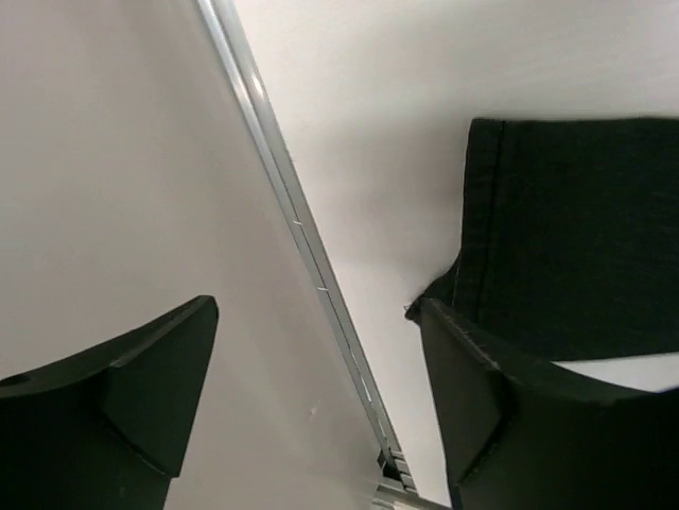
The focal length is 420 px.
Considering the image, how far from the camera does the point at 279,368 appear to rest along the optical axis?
359 millimetres

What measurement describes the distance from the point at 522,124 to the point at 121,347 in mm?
183

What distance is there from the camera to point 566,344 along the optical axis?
243 millimetres

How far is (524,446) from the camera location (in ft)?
0.224

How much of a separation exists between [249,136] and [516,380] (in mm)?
257

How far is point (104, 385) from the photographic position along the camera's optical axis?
0.079m

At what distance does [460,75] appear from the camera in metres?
0.192

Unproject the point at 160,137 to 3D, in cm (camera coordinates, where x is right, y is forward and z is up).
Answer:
(-11.1, 25.9, 7.6)

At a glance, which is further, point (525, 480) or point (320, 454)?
point (320, 454)

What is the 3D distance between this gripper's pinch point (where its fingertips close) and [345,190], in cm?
12.5

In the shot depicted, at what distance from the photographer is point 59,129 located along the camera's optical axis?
211mm

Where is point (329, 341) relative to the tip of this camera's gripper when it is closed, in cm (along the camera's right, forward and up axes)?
(-0.1, 26.4, -6.6)

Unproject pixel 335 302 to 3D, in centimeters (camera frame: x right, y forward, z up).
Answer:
(0.0, 36.4, -3.9)

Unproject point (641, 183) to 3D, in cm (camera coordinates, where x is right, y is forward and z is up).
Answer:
(13.3, 18.0, 3.3)

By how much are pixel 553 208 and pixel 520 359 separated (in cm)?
13.9

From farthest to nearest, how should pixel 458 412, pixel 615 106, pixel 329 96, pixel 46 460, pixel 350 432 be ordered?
pixel 350 432
pixel 329 96
pixel 615 106
pixel 458 412
pixel 46 460

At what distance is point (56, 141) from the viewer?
210 mm

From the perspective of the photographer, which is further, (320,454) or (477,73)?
(320,454)

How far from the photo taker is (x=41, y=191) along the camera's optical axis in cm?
20.5

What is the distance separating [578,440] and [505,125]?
168mm

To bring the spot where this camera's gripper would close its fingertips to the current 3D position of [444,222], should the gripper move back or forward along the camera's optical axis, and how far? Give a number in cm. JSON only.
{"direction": "forward", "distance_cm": 9.0}

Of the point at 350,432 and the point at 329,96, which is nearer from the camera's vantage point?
the point at 329,96

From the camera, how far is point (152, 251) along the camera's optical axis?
0.840 feet

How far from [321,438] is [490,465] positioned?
0.364 meters

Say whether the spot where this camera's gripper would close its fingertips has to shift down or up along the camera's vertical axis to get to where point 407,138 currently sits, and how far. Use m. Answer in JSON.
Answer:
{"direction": "up", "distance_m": 0.080}

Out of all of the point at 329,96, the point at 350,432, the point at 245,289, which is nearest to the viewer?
the point at 329,96

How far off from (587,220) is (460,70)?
0.093 m
